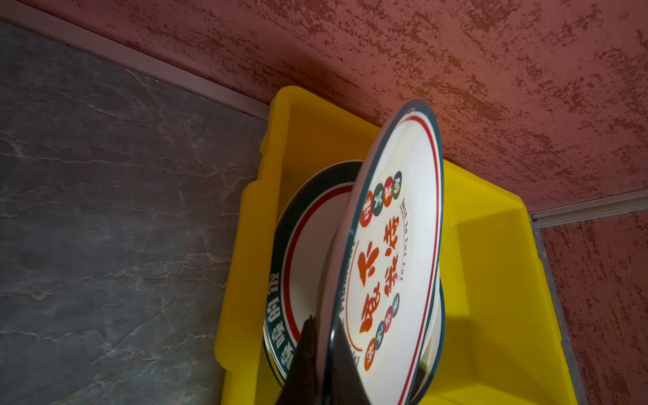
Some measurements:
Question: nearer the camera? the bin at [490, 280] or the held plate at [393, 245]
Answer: The held plate

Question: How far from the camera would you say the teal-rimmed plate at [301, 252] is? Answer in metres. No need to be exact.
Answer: 0.14 metres

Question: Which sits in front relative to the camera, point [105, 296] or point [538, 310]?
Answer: Point [105, 296]

